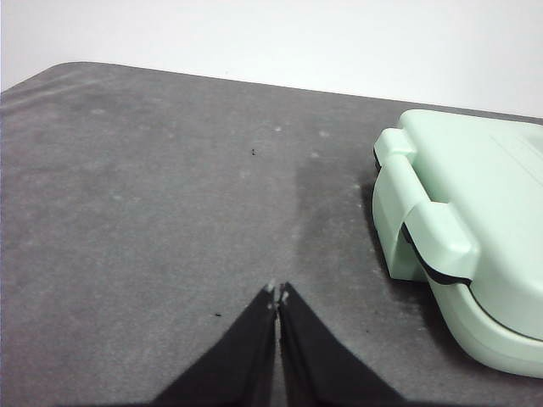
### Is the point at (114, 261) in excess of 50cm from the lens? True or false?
False.

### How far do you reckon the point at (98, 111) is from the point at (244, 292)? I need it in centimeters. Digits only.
36.0

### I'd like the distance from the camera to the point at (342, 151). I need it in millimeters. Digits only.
495

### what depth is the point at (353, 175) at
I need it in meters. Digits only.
0.443

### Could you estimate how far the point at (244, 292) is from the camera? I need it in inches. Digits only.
10.9

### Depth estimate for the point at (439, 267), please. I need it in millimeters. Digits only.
224

